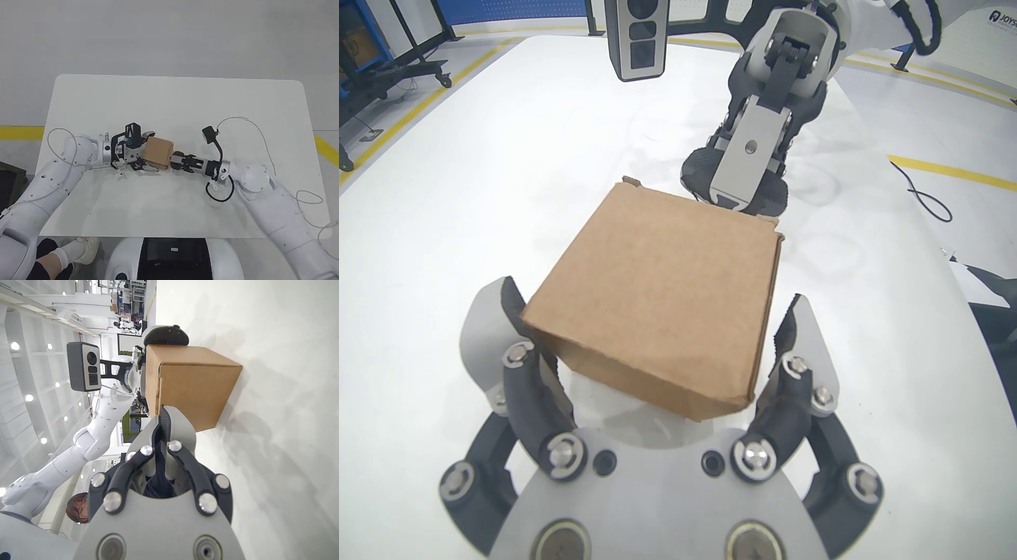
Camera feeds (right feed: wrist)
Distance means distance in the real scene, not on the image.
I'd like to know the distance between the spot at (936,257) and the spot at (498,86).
575 millimetres.
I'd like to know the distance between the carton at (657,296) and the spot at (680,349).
21 millimetres.
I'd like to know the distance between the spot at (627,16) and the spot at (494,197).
179 millimetres.
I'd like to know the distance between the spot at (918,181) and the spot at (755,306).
1885 millimetres.
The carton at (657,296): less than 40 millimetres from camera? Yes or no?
No.
